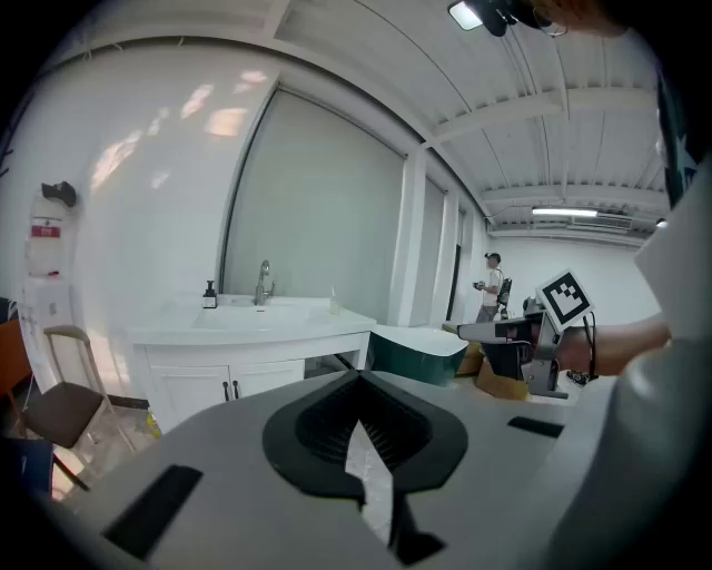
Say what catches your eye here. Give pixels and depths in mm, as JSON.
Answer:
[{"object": "cup", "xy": [333, 300], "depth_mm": 1000}]

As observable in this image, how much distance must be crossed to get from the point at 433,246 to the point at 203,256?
2.49 metres

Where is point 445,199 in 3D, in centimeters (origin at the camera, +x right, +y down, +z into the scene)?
(144.2, -137.2, 235.8)

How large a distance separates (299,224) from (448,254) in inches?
83.30

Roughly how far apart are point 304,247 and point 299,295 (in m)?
0.36

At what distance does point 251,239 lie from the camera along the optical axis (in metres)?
1.00

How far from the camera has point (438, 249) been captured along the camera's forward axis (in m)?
2.35

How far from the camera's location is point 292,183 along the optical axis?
3.612ft

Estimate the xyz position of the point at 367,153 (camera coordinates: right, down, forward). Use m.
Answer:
(0.118, -1.353, 1.463)

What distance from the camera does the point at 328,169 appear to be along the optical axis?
1.25m

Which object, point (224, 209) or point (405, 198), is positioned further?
point (405, 198)

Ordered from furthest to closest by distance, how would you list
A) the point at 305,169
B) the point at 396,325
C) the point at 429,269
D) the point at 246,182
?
the point at 429,269, the point at 396,325, the point at 305,169, the point at 246,182

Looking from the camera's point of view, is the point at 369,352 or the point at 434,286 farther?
the point at 434,286

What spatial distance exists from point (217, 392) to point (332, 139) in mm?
1897

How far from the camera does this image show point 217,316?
2.245 feet

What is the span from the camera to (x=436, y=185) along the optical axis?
222.3 cm

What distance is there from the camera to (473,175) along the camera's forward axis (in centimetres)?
213.3

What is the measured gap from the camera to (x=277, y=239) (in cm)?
109.6
